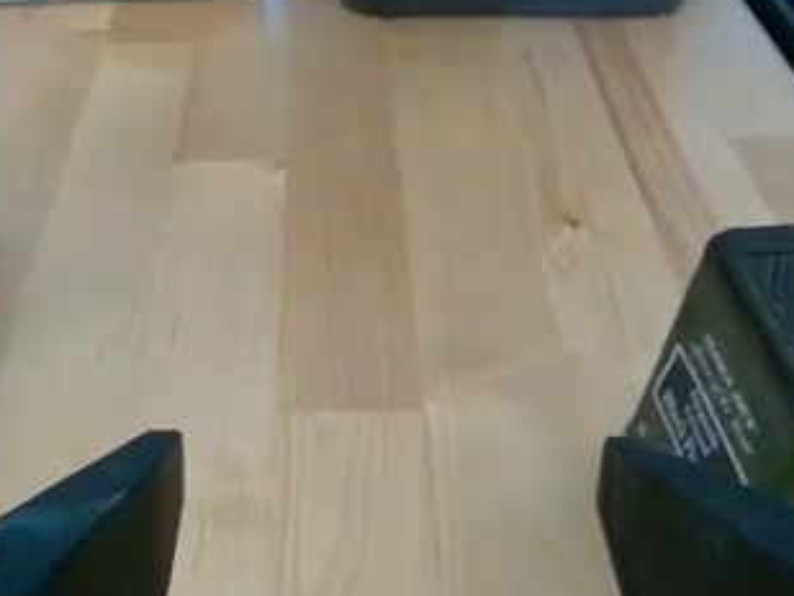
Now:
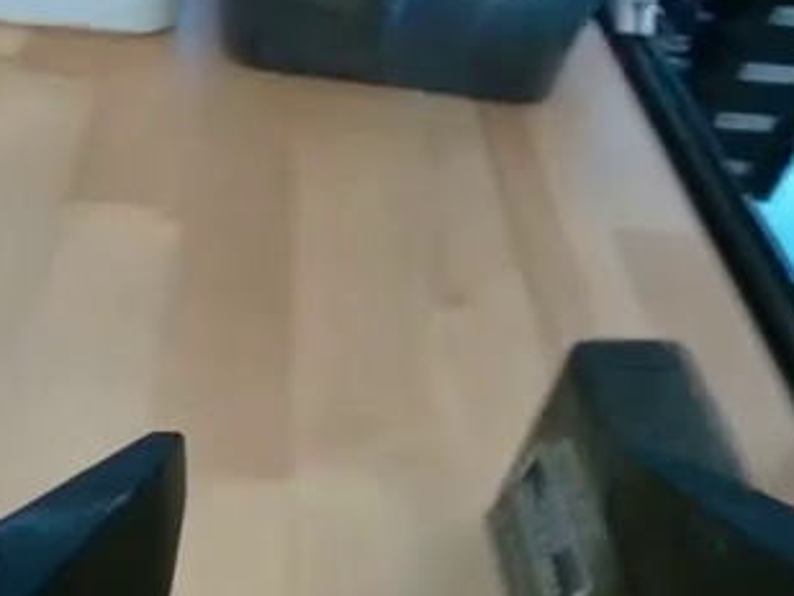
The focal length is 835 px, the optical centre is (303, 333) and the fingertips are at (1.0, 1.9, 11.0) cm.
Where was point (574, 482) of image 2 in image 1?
[722, 378]
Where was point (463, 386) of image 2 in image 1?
[587, 304]
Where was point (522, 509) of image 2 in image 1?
[666, 415]
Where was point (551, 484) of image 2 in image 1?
[694, 385]
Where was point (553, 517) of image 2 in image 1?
[699, 419]
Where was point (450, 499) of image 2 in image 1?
[585, 413]
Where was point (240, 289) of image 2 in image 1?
[351, 228]
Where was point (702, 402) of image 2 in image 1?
out of view
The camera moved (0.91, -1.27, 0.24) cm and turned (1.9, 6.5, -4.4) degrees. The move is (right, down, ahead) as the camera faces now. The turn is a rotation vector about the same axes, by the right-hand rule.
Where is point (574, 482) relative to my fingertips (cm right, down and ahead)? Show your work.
Match in image 1: (722, 378)
Lens distortion: small
Corrected for the turn = (722, 378) rotated by (-1.9, -6.5, 4.4) degrees = (605, 430)
Parallax in y = 430 - 482 = -52 px
Pixels from centre = 430 - 333 = 97 px
Depth = (focal length * move down - pixels from centre * move ahead) / parallax = (835 * (-1.27) - 97 * 0.24) / (-52) = (-1060.45 - 23.28) / (-52) = -1083.73 / (-52) = 20.8 cm
Right of the camera = (x - centre x) * depth / focal length = (574 - 303) * 20.8 / 835 = 6.8 cm
Down from the camera = (y - centre y) * depth / focal length = (482 - 333) * 20.8 / 835 = 3.7 cm
Offset = (right, down, depth) - fingertips = (6.8, 3.7, 20.8) - (1.0, 1.9, 11.0) = (5.8, 1.8, 9.8) cm
Between the fingers? no
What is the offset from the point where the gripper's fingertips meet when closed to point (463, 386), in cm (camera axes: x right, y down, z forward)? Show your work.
Match in image 1: (587, 304)
Lens distortion: small
Corrected for the turn = (587, 304) rotated by (-1.9, -6.5, 4.4) degrees = (485, 350)
Parallax in y = 350 - 386 = -36 px
Pixels from centre = 350 - 333 = 17 px
Depth = (focal length * move down - pixels from centre * move ahead) / parallax = (835 * (-1.27) - 17 * 0.24) / (-36) = (-1060.45 - 4.08) / (-36) = -1064.53 / (-36) = 29.6 cm
Right of the camera = (x - centre x) * depth / focal length = (463 - 303) * 29.6 / 835 = 5.7 cm
Down from the camera = (y - centre y) * depth / focal length = (386 - 333) * 29.6 / 835 = 1.9 cm
Offset = (right, down, depth) - fingertips = (5.7, 1.9, 29.6) - (1.0, 1.9, 11.0) = (4.7, 0.0, 18.6) cm
Between the fingers? no
